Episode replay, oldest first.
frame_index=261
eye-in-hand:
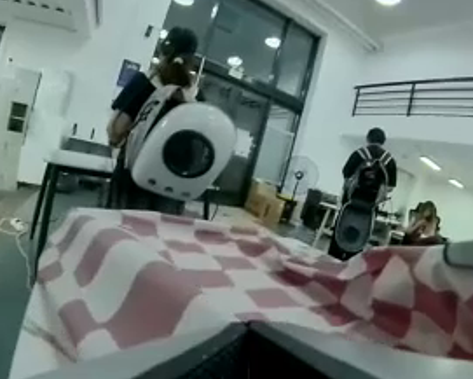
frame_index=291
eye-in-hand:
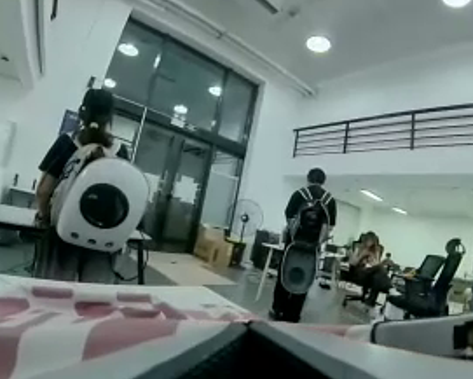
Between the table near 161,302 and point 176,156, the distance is 5.06m.
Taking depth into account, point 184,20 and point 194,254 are 4.98m apart.
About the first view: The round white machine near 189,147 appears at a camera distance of 0.87m.
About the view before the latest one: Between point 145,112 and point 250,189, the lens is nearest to point 145,112.
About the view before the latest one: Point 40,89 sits 3.23m from the camera.
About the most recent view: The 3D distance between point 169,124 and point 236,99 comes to 1.99m.
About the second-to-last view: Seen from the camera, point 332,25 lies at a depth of 5.62m.
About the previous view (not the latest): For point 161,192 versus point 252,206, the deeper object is point 252,206.
